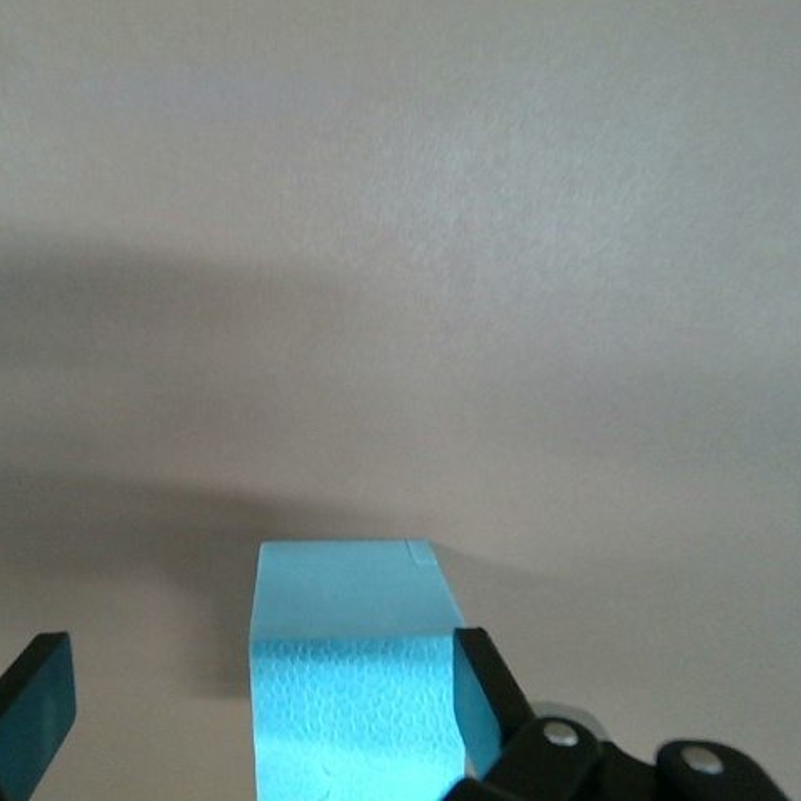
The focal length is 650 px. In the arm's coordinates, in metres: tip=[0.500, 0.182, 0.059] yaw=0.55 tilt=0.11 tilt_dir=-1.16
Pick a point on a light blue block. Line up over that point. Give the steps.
Light blue block: pixel (351, 670)
Spot straight below the gripper: (265, 636)
Gap right in the image ~ 0.022 m
Gap up in the image ~ -0.006 m
Image right, in the arm's axes = (cos(yaw), sin(yaw)) = (cos(0.55), sin(0.55)) = (0.853, 0.523)
Image up, in the arm's axes = (-sin(yaw), cos(yaw)) = (-0.523, 0.853)
Move = gap right * image right + gap up * image up = 0.022 * (0.853, 0.523) + (-0.006) * (-0.523, 0.853) = (0.022, 0.006) m
Goal = tip + move = (0.500, 0.182) + (0.022, 0.006) = (0.522, 0.188) m
Distance to move = sqrt(0.022**2 + 0.006**2) = 0.023 m
Lined up to begin with (within 0.02 m)? 0.023 >= 0.02, so no
